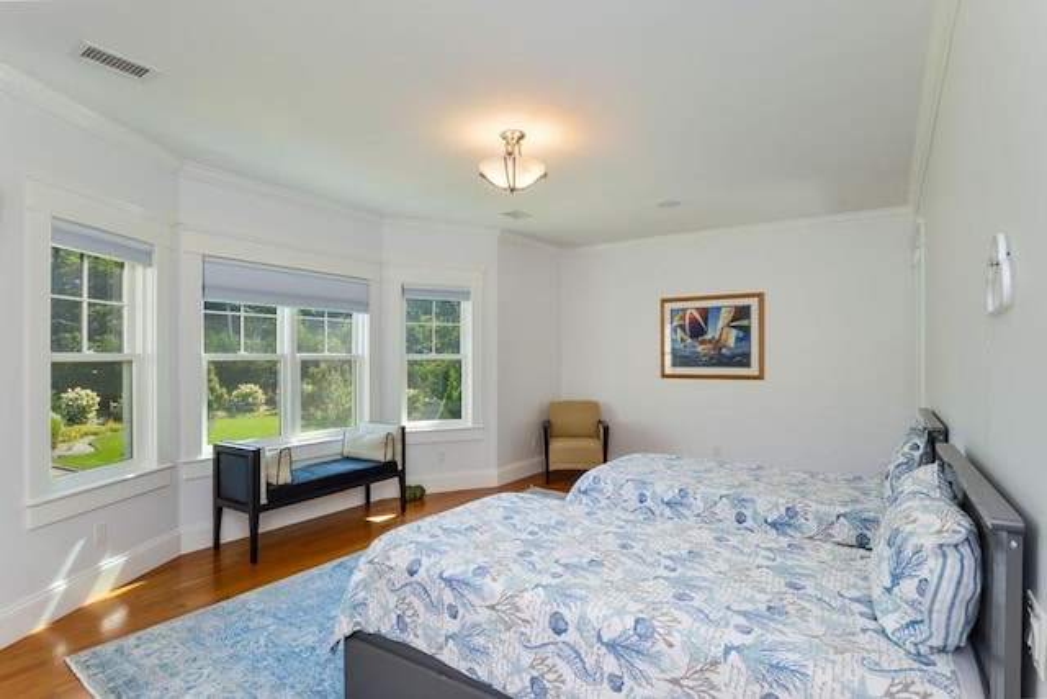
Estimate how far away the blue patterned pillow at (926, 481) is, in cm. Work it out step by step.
Edge pixels: (886, 498), (956, 496)
Physical size ≈ 23.9 cm
Size in pixels = √((956 − 886)² + (498 − 496)²) = 70 px
Focal length ≈ 560 px
Depth = focal length × physical size / size in pixels = 560 × 23.9 / 70 = 191.2 cm
